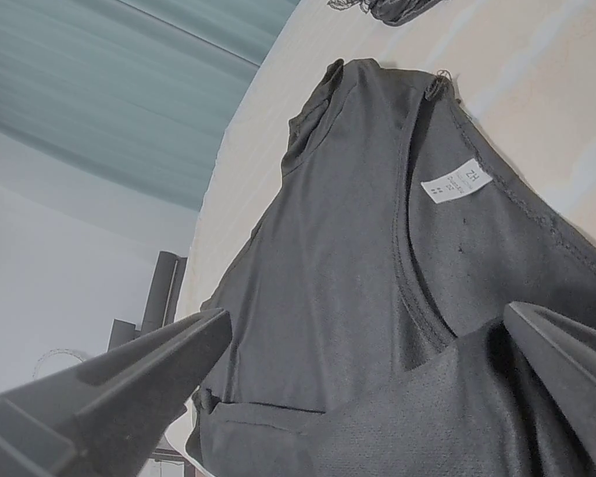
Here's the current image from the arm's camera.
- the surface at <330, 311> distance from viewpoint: 22.9cm.
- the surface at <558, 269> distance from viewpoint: 9.0cm.
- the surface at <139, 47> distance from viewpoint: 149.0cm.
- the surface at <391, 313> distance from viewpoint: 16.9cm.
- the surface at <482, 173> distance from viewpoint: 12.7cm.
